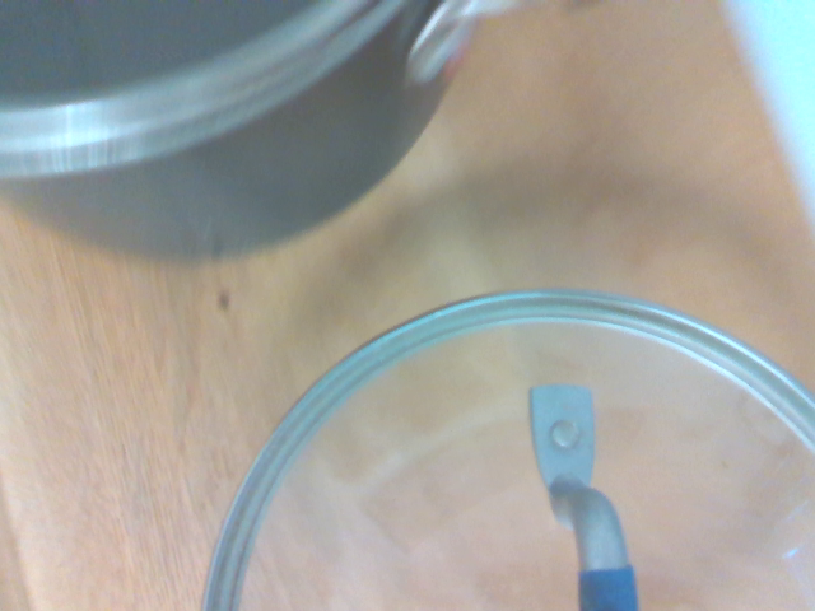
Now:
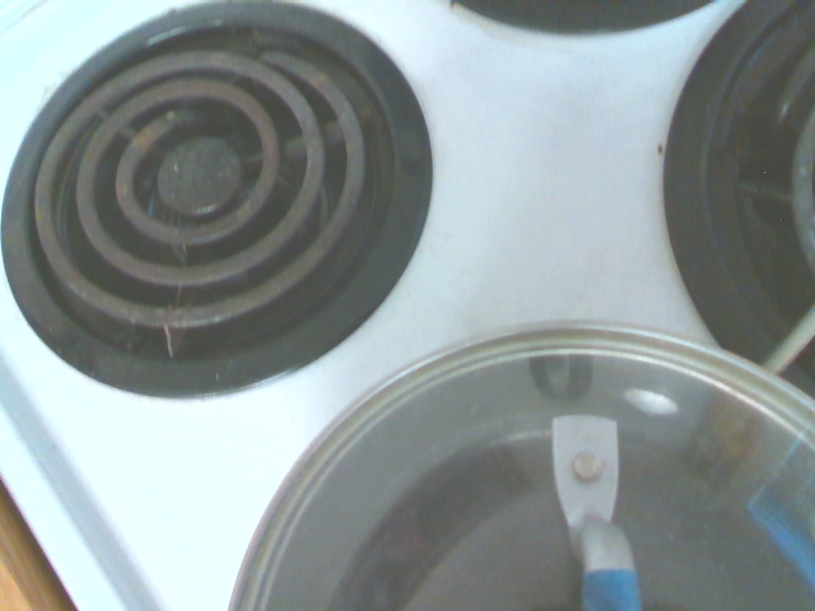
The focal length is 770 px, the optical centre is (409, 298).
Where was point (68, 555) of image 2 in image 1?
out of view
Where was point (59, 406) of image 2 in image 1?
out of view
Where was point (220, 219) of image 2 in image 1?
out of view
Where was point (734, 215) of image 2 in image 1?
out of view
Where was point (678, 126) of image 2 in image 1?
out of view
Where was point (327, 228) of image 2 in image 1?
out of view
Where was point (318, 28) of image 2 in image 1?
out of view
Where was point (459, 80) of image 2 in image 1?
out of view
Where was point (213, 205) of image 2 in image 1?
out of view
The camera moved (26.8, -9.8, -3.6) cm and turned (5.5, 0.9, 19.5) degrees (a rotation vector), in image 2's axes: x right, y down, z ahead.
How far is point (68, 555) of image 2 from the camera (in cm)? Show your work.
Same point in image 1: out of view, so can't triangulate
Depth by eye ≈ 27.8 cm
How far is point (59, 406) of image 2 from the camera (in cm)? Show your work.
Same point in image 1: out of view, so can't triangulate
Depth by eye ≈ 29.9 cm
